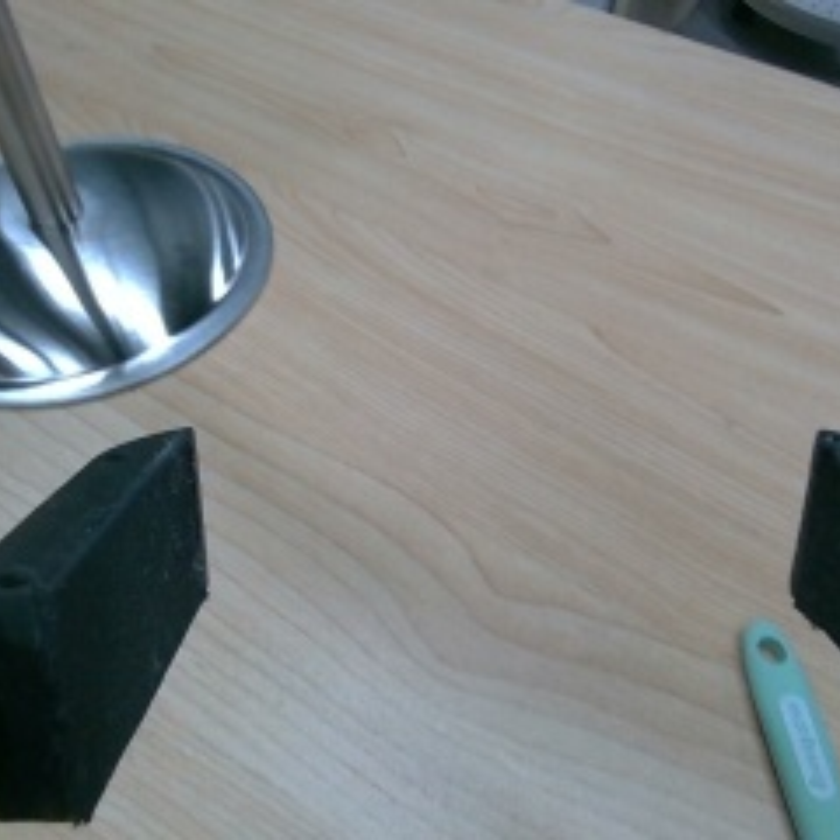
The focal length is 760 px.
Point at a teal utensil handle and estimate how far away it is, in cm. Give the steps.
Location: (792, 722)
Edges: (766, 743), (823, 724)
Size in the image = sqrt((823 - 766)^2 + (743 - 724)^2) = 60 px
Physical size ≈ 1.5 cm
Depth = focal length * physical size / size in the image = 760 * 1.5 / 60 = 19.0 cm
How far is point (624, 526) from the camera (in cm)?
22.7
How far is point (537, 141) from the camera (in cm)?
34.9
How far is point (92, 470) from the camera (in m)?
0.085
